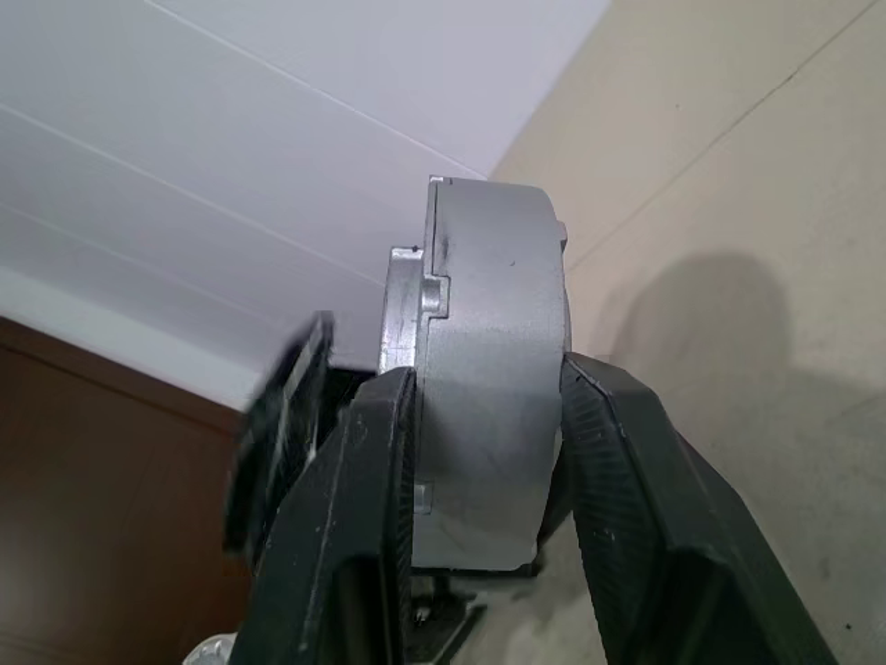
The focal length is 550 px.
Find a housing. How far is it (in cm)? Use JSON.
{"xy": [493, 374], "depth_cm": 9.4}
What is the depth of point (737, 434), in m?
0.172
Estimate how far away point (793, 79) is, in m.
0.215
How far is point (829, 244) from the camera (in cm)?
16.7
